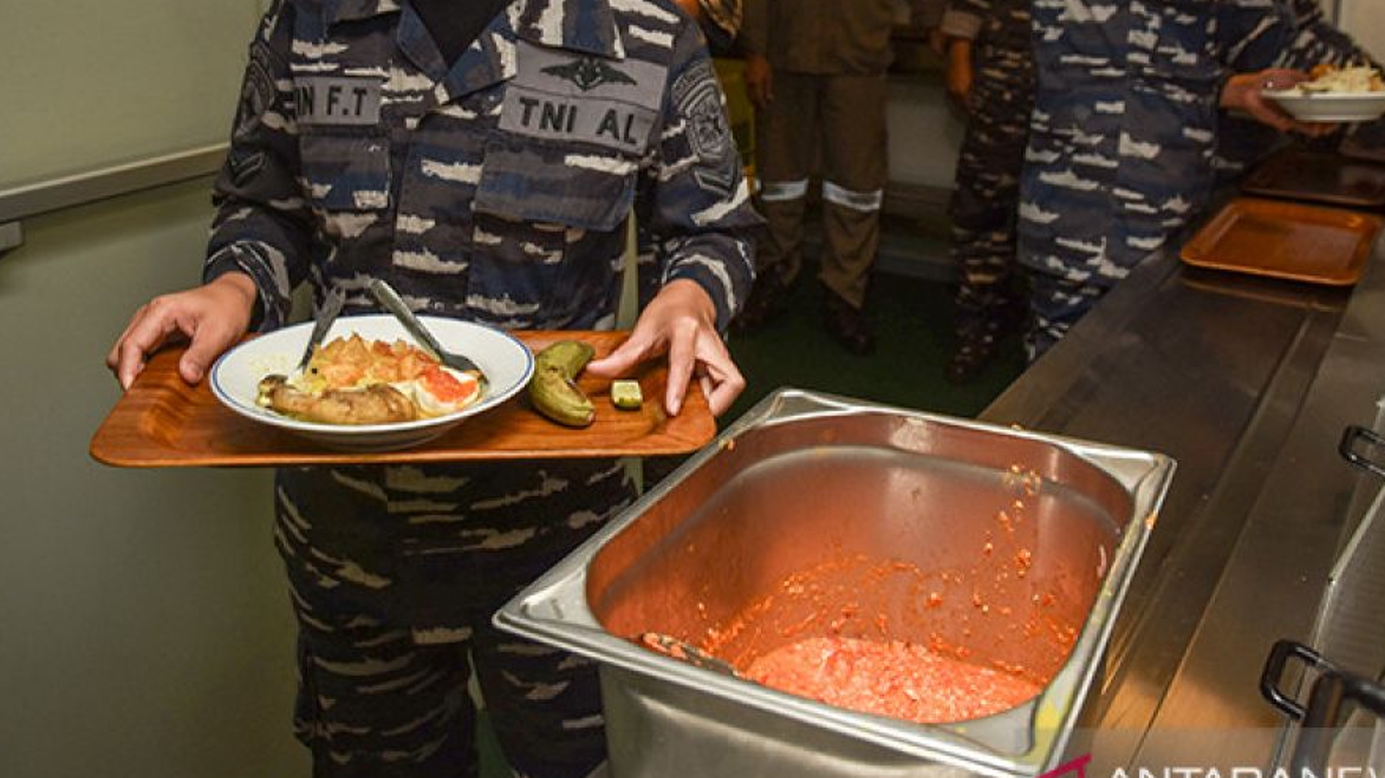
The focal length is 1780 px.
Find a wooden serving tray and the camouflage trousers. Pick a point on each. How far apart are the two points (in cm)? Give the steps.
Wooden serving tray: pixel (493, 432), depth ≈ 145.0 cm
Camouflage trousers: pixel (990, 192), depth ≈ 414.0 cm
Difference across the image ≈ 83.4 cm
Depth difference = 414.0 - 145.0 = 269.0 cm
Straight-line distance = sqrt(difference across the image^2 + depth difference^2) = sqrt(83.4^2 + 269.0^2) = 281.6 cm
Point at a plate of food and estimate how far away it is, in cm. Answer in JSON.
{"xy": [369, 381], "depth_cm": 145.1}
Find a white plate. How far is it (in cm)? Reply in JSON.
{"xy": [385, 328], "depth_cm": 157.5}
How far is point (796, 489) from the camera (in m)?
1.363
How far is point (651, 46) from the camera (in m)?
1.661
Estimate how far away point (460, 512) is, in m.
1.661
